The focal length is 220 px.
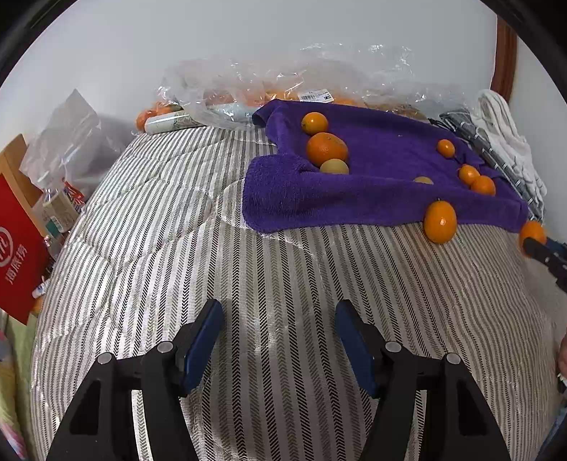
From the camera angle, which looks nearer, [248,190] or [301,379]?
[301,379]

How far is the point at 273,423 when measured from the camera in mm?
76

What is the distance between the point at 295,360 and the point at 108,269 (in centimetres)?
15.3

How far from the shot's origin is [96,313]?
0.345 feet

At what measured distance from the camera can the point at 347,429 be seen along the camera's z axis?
7.2cm

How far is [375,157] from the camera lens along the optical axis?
0.793 ft

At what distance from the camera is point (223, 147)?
0.825 ft

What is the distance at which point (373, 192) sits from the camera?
0.149 m

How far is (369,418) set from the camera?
0.248ft

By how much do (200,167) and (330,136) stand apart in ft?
0.454

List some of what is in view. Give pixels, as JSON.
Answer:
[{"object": "towel", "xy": [373, 177]}, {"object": "red bag", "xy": [17, 249]}, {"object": "clear plastic bag", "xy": [283, 80]}]

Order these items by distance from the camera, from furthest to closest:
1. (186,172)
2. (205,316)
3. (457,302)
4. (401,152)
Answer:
(401,152) → (186,172) → (457,302) → (205,316)

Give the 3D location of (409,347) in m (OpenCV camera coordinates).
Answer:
(0.076, 0.068, 0.103)

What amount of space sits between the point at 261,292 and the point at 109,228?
158 millimetres

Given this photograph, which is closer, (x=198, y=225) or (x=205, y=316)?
(x=205, y=316)

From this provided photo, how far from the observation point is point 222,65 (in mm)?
291

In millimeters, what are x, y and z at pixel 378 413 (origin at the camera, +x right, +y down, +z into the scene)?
(28, 51, 42)

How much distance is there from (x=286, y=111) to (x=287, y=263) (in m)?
0.205
